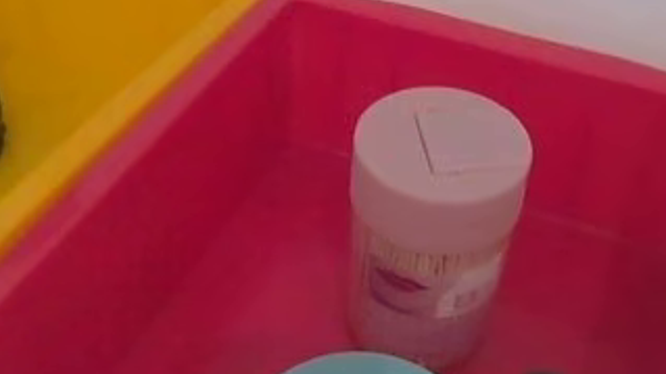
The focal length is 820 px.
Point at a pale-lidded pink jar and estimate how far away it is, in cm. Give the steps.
Location: (443, 157)
Opposite edges: (353, 208), (507, 243)
Span in the image = √((507 - 353)² + (243 - 208)²) = 158 px
Actual span ≈ 4.8 cm
Distance = focal length · actual span / span in the image = 820 · 4.8 / 158 = 24.9 cm
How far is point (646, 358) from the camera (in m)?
0.30
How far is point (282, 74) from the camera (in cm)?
35.0
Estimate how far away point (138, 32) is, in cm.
38.4
